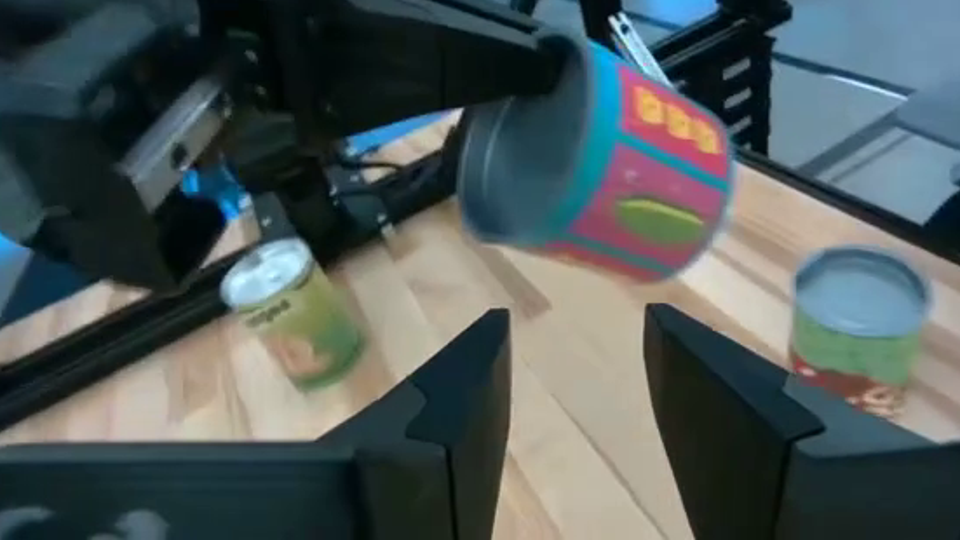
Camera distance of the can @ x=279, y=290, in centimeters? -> I'd estimate 39.0cm.
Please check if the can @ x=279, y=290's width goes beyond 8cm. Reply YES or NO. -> NO
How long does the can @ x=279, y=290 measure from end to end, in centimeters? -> Around 11.6cm long.
